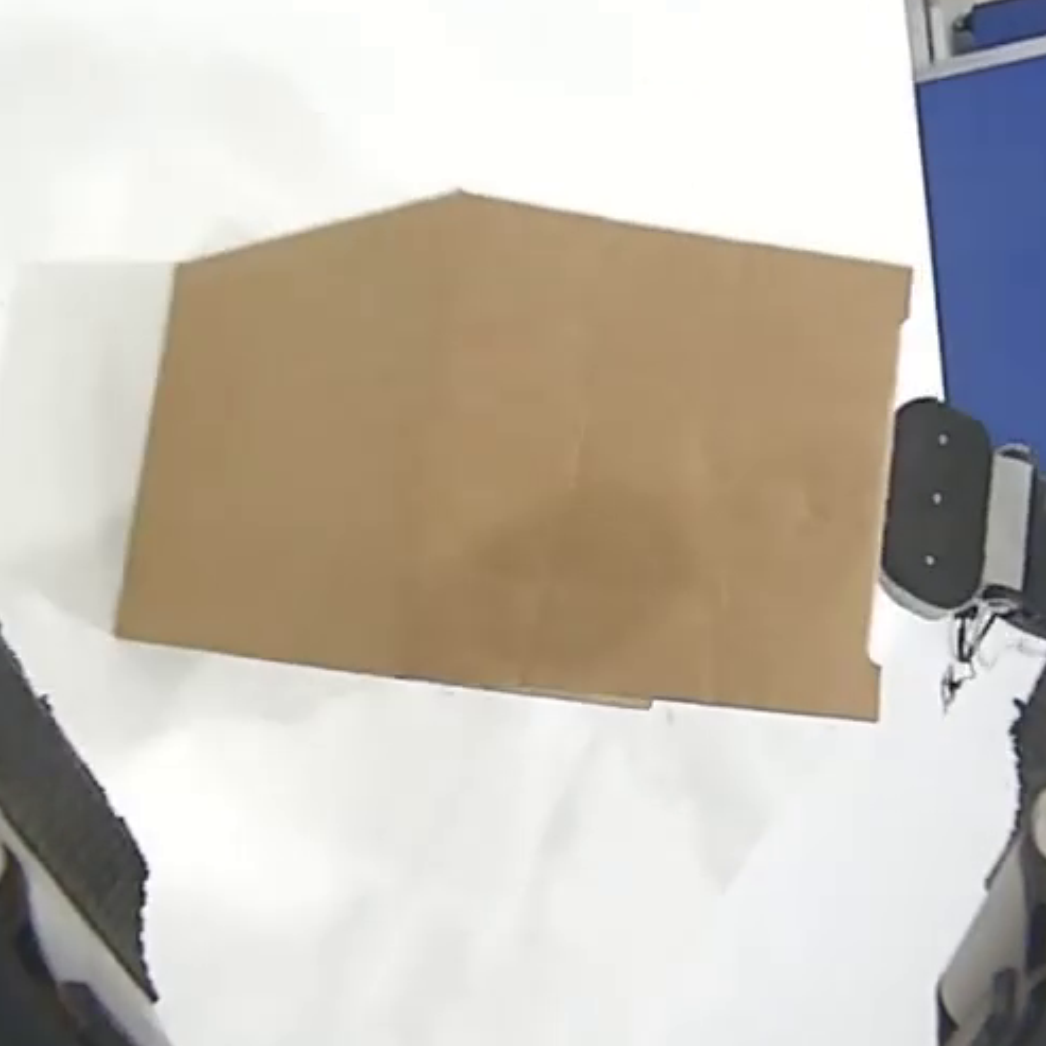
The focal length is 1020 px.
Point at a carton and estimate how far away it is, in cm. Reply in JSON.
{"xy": [516, 455], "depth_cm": 16.4}
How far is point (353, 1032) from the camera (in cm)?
25.4
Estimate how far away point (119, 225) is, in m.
0.199
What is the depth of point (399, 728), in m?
0.267
